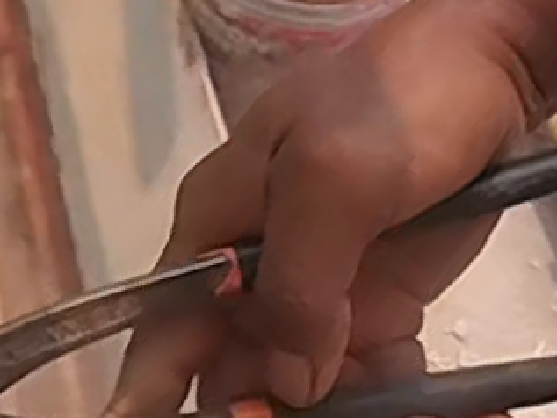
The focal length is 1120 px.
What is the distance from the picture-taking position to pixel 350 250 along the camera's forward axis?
260 millimetres

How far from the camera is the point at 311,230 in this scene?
257 millimetres

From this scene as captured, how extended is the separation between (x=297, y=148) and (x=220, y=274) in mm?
39

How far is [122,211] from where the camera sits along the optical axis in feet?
5.134

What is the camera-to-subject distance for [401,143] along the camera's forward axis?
25.9 cm

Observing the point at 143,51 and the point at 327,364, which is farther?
the point at 143,51

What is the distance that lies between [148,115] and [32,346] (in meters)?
1.292

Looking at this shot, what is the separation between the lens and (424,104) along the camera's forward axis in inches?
10.53

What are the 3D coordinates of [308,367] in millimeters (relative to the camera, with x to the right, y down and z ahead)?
(7, 37, 266)

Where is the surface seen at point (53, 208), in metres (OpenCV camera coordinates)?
(-0.338, -0.002, 1.680)

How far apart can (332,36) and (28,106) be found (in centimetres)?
57.2

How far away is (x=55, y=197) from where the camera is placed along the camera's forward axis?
1690 millimetres

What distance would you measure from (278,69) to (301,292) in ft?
4.033

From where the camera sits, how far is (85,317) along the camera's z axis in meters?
0.265

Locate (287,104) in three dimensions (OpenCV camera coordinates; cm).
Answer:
(0.2, -2.5, 27.0)

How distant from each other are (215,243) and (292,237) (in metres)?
0.026

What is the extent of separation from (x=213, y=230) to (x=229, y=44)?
122.2 centimetres

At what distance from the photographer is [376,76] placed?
0.273m

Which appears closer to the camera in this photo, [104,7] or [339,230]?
[339,230]

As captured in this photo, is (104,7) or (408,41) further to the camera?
(104,7)

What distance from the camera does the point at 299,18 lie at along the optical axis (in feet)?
4.565
